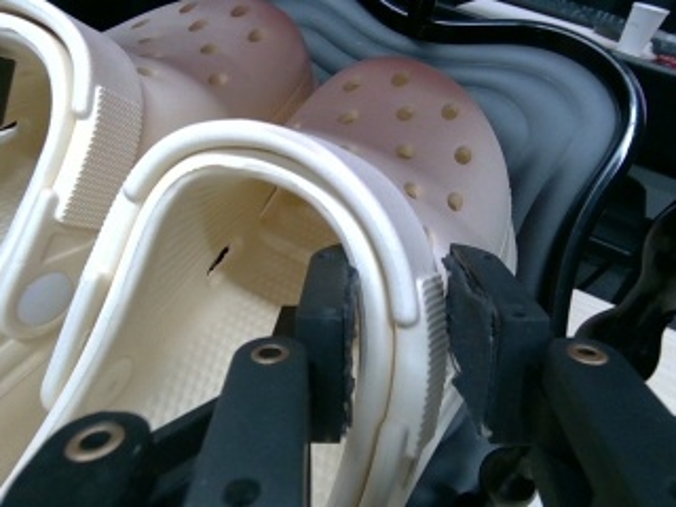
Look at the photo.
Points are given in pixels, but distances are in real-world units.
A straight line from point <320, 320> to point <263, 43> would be 15.4 cm long.
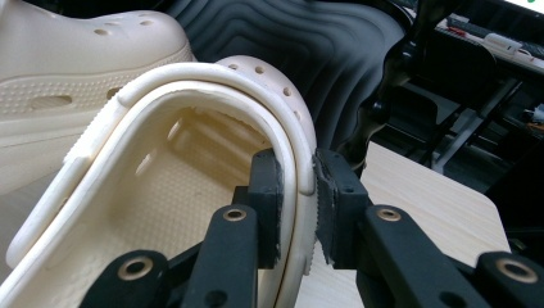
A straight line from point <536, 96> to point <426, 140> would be 107.4 cm long.
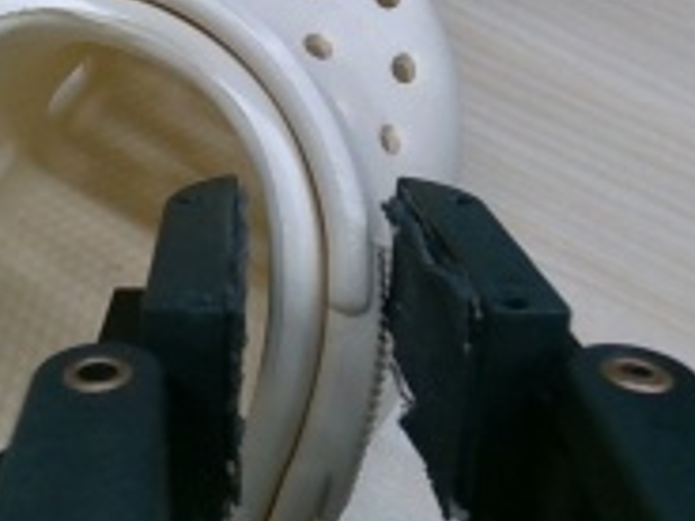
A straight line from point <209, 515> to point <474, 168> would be 19.4 cm long.
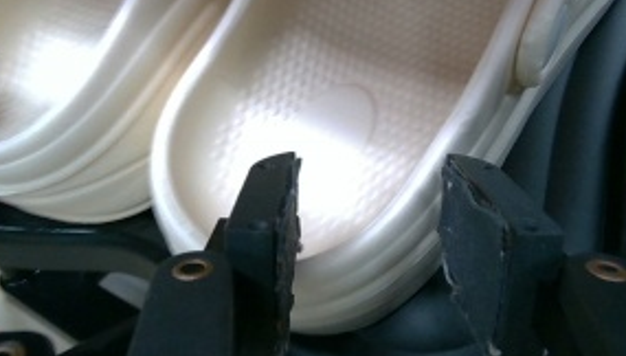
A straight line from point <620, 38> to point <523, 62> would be 8.9 cm long.
